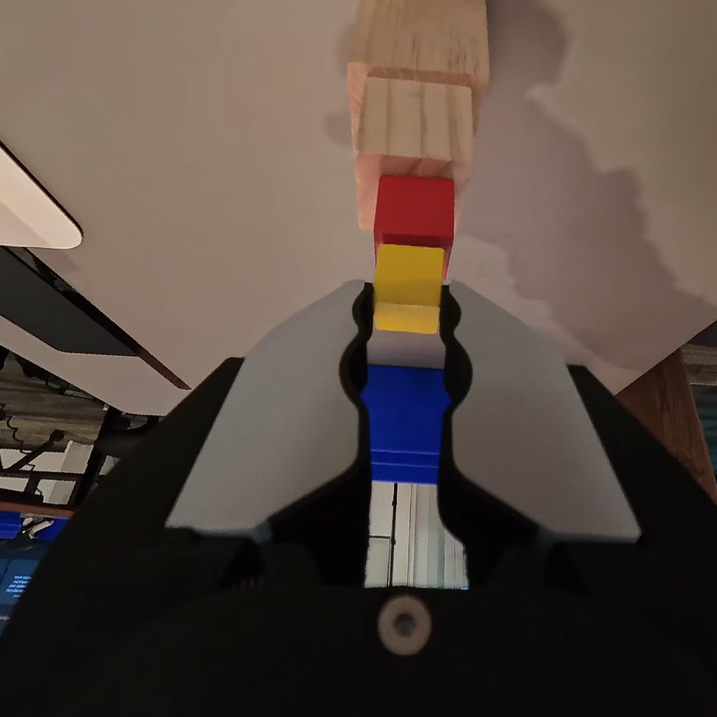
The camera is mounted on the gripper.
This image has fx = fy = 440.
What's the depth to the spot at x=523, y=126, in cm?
Depth: 21.3 centimeters.
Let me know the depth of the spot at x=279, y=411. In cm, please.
Looks like 8.4 centimeters.
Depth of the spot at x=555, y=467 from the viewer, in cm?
It's 7.1 centimeters away.
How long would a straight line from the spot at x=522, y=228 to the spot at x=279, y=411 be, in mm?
roughly 255 millimeters
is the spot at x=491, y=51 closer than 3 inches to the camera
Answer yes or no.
no
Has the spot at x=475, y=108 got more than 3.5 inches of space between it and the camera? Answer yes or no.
yes
